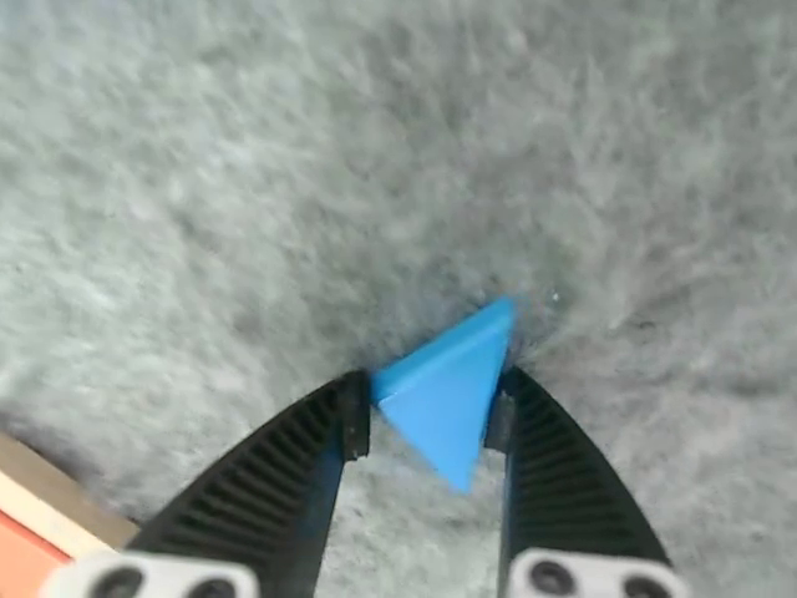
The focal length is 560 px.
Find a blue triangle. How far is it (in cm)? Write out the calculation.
Pixel: (448, 375)
Edge pixels: (385, 368), (492, 397)
Apparent size = √((492 − 385)² + (397 − 368)²) = 111 px
True size ≈ 2.2 cm
Distance from the camera = focal length × true size ÷ apparent size = 560 × 2.2 ÷ 111 = 11.1 cm
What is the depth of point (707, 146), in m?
0.095
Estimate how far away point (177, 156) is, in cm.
9.8
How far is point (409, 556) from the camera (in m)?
0.142
